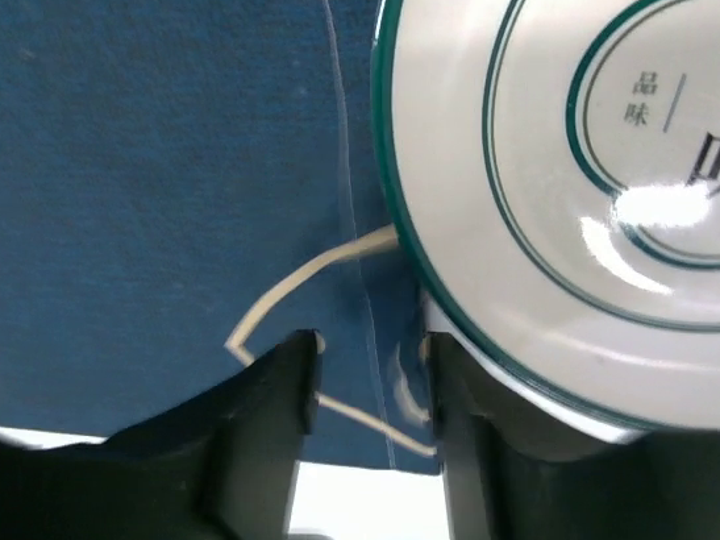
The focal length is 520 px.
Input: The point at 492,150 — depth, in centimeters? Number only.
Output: 12.8
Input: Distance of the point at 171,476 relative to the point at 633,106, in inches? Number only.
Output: 4.6
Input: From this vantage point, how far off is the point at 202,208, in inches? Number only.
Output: 6.4
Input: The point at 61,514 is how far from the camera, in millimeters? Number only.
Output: 48
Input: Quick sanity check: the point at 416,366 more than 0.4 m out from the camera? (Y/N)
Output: N
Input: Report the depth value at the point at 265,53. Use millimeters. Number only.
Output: 130
